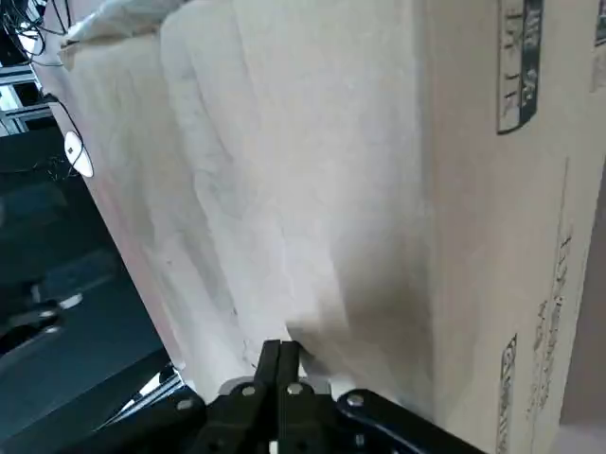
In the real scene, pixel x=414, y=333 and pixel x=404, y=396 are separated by 29 mm, point to point.
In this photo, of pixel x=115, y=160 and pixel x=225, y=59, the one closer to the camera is pixel x=225, y=59.
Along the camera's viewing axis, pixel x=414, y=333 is 107 mm out.
